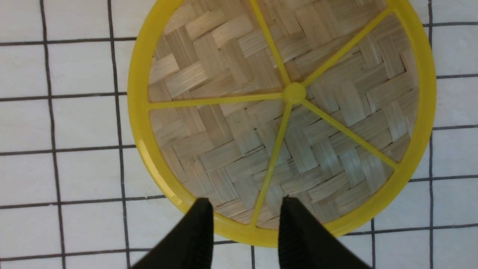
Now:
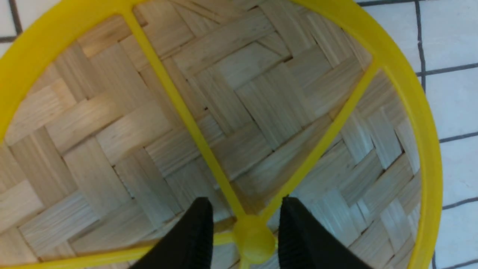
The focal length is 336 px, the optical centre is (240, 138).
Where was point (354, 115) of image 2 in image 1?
[370, 38]
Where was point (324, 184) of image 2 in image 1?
[343, 77]
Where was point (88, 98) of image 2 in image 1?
[210, 10]
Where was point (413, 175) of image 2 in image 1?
[412, 88]
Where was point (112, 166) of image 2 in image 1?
[219, 49]
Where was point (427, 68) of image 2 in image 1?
[434, 21]
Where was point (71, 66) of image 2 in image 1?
out of view
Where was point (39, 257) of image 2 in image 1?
[172, 98]
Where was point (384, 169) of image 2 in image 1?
[388, 78]
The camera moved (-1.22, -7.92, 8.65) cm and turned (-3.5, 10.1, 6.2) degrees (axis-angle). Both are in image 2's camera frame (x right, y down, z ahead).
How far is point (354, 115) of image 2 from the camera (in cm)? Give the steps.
Same point in image 1: (370, 38)
Lens distortion: small
Without the rotation = (370, 38) rotated by (3.5, -10.1, -6.2) degrees = (296, 11)
Shift in y = 11 - 115 = -104 px
Pixels from centre = 11 - 138 = -127 px
Depth = (focal length · move down - pixels from centre · move ahead) / shift = (336 · (-7.92) - (-127) · 8.65) / (-104) = (-2661.12 - (-1098.55)) / (-104) = -1562.57 / (-104) = 15.0 cm
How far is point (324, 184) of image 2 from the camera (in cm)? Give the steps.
Same point in image 1: (343, 77)
Lens distortion: small
Without the rotation = (343, 77) rotated by (3.5, -10.1, -6.2) degrees = (274, 51)
Shift in y = 51 - 184 = -133 px
Pixels from centre = 51 - 138 = -87 px
Depth = (focal length · move down - pixels from centre · move ahead) / shift = (336 · (-7.92) - (-87) · 8.65) / (-133) = (-2661.12 - (-752.55)) / (-133) = -1908.57 / (-133) = 14.4 cm
